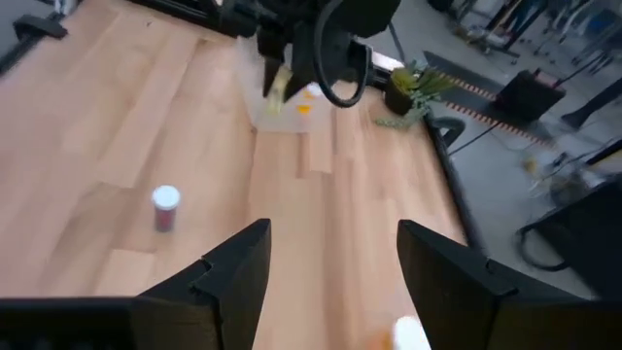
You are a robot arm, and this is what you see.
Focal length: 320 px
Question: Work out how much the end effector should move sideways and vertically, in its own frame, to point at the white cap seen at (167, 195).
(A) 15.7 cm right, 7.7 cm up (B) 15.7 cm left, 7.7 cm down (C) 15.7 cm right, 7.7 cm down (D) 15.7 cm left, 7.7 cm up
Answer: (B) 15.7 cm left, 7.7 cm down

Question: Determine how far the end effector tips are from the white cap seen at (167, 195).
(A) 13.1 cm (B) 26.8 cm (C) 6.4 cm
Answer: (B) 26.8 cm

